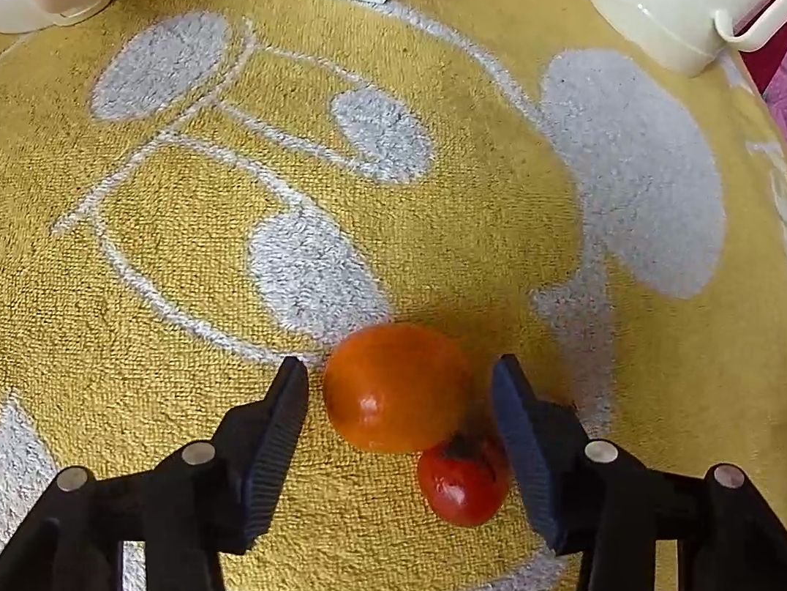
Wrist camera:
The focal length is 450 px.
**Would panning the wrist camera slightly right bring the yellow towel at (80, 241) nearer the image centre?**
No

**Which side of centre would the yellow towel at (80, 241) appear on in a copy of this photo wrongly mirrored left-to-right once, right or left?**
Right

